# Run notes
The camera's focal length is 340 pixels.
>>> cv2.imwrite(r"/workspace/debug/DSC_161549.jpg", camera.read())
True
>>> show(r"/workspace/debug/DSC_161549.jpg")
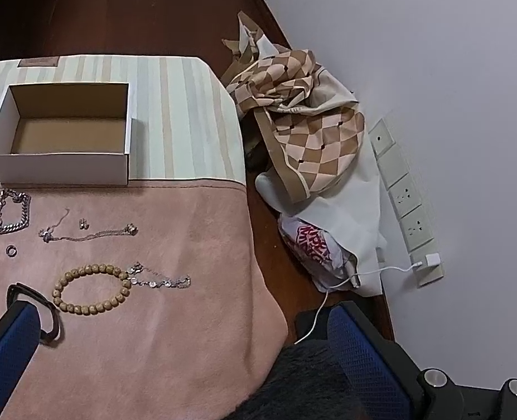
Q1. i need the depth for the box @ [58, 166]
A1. Approximately 34.8cm.

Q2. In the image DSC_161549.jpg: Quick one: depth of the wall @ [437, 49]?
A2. Approximately 65.8cm.

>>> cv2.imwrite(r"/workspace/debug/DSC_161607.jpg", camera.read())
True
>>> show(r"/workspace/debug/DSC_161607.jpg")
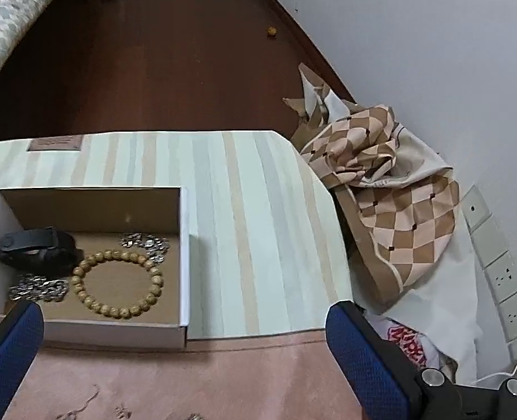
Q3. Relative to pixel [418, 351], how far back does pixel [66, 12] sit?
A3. Approximately 96.4cm.

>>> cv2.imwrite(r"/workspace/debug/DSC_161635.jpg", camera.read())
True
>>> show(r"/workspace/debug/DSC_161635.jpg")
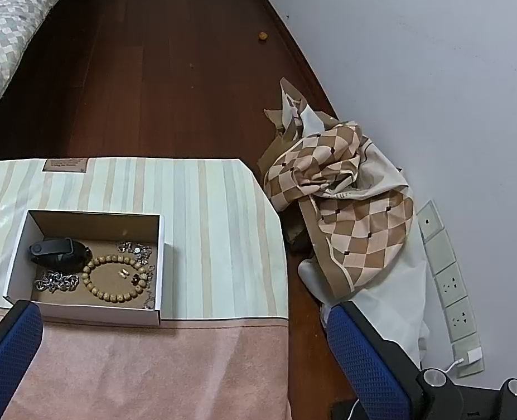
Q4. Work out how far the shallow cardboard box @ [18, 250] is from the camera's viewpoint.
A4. Approximately 32.7cm.

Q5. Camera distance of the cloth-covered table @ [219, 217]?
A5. Approximately 48.6cm.

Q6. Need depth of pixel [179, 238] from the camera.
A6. Approximately 45.6cm.

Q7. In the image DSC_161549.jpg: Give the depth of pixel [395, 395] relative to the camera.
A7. Approximately 7.3cm.

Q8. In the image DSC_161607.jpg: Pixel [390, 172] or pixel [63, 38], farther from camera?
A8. Pixel [63, 38].

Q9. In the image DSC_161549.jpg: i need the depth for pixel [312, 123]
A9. Approximately 89.5cm.

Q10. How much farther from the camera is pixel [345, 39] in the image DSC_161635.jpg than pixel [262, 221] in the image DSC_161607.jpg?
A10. 77.0cm.

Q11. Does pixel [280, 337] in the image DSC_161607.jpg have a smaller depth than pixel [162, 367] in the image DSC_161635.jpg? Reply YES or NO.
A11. YES.

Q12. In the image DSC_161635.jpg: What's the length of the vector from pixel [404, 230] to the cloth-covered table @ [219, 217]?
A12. Approximately 49.9cm.

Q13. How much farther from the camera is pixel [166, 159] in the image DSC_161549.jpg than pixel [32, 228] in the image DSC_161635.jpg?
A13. 8.4cm.

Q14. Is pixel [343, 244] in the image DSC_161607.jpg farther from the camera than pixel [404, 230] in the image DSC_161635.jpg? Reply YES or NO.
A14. NO.

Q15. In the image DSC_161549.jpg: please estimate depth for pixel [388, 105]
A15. Approximately 85.1cm.

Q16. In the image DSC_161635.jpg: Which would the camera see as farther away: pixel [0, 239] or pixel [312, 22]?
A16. Pixel [312, 22].

